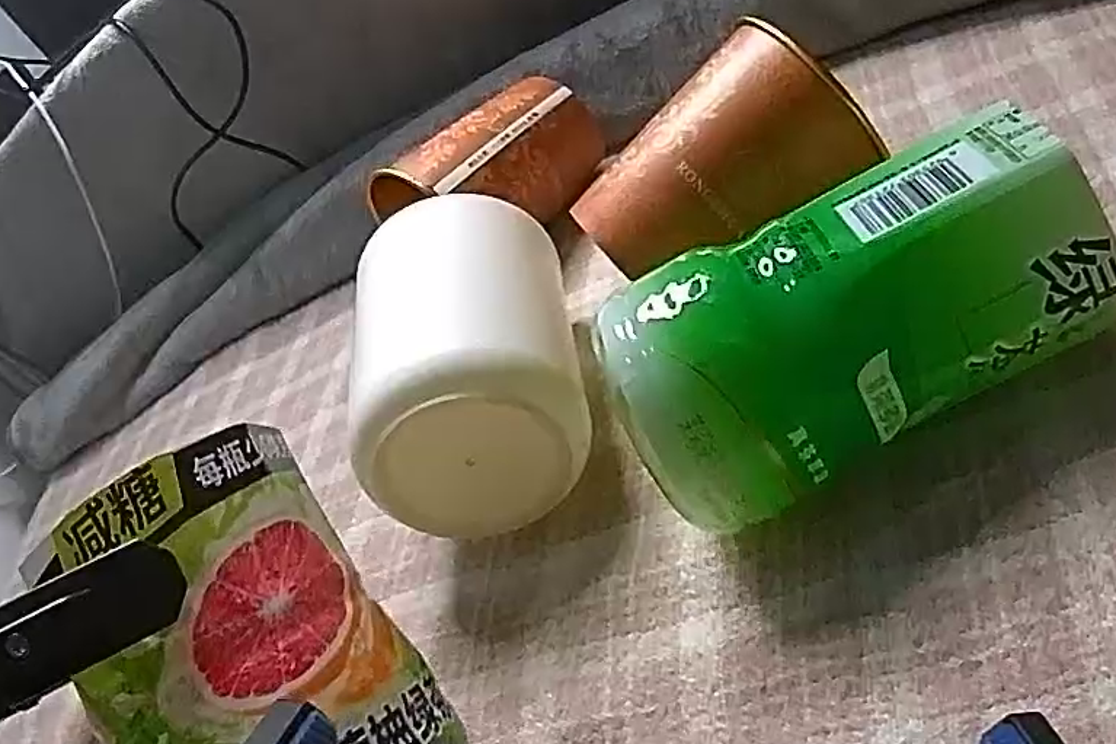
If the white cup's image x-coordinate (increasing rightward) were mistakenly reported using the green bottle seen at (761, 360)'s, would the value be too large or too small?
Too large
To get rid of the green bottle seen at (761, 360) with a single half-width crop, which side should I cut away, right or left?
Right
